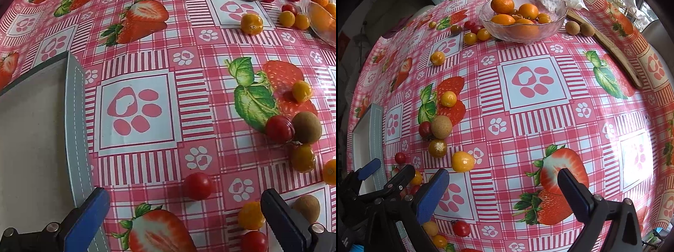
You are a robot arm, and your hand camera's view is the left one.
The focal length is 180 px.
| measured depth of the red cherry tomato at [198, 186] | 4.5 in |
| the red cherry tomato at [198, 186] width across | 0.8 in |
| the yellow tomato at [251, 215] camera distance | 4.4 in |
